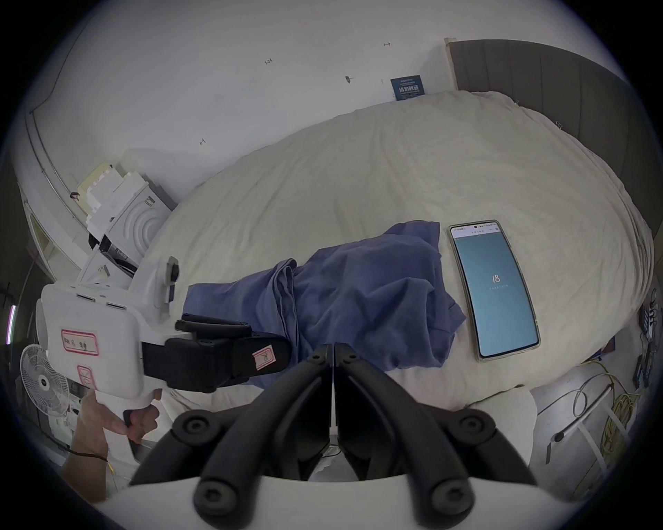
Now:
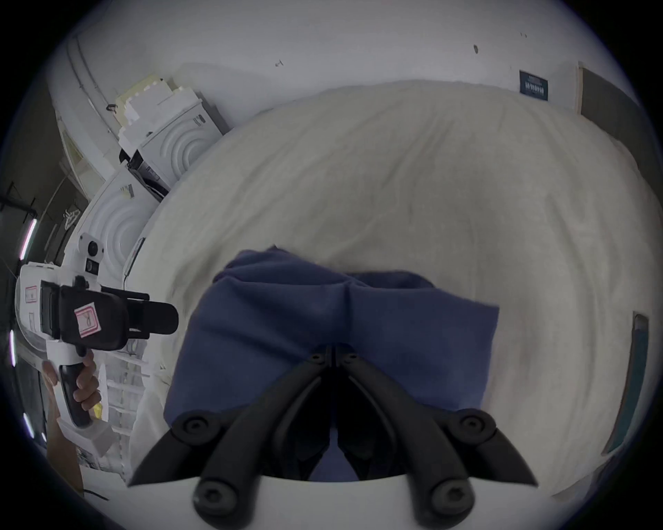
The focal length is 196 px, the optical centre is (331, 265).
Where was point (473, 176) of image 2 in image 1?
[291, 209]
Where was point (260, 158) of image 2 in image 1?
[198, 232]
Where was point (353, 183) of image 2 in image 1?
[237, 236]
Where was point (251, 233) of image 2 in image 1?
[197, 276]
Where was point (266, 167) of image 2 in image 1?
[201, 237]
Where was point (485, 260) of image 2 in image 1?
[282, 251]
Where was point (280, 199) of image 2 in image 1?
[208, 255]
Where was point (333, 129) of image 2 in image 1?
[235, 202]
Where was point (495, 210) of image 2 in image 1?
[294, 224]
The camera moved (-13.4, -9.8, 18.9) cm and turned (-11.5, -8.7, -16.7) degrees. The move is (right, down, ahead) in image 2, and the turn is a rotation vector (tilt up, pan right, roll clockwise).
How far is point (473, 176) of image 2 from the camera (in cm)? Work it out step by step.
Same point in image 1: (291, 209)
Lens distortion: too large to triangulate
Depth ≈ 16.3 cm
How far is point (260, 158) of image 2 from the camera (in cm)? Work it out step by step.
Same point in image 1: (198, 232)
Lens distortion: too large to triangulate
Depth ≈ 36.8 cm
